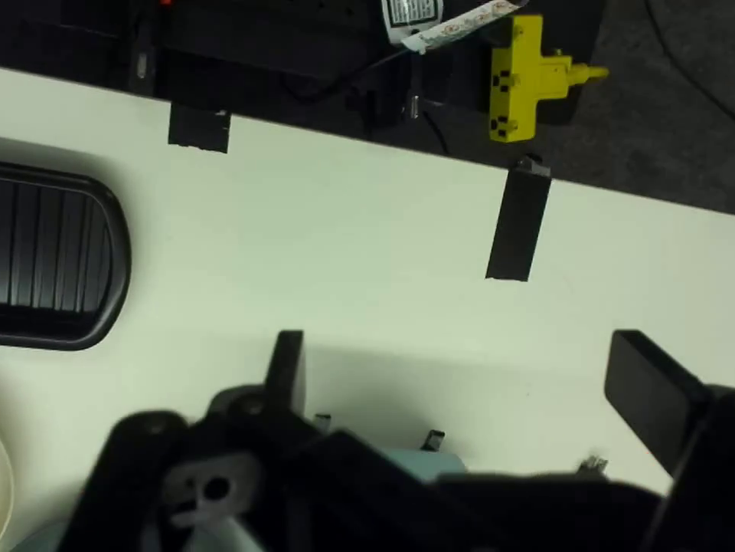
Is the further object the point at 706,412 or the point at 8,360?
the point at 8,360

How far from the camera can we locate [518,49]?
0.489m

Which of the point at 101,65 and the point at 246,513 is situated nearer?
the point at 246,513

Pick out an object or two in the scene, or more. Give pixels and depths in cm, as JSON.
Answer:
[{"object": "counter", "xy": [387, 254], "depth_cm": 54.7}]

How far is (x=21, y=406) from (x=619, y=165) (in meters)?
1.435

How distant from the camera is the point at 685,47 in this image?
1.423 metres

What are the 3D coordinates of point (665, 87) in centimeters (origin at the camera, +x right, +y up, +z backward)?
(75.1, 47.7, -145.1)

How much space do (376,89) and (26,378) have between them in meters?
0.408

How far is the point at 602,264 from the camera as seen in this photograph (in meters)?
0.613

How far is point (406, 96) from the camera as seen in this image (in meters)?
0.486

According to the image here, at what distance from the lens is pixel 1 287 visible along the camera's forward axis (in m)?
0.467

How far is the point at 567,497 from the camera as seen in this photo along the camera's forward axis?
0.306 ft

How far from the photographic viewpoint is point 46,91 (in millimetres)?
435

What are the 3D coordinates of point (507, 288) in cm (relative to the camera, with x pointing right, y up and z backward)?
(14.6, -1.3, -59.3)

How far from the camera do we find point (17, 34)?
423 millimetres

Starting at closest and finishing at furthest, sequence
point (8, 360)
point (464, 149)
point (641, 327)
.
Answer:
1. point (8, 360)
2. point (464, 149)
3. point (641, 327)

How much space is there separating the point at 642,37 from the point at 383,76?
3.898 feet

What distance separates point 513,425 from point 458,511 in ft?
1.999
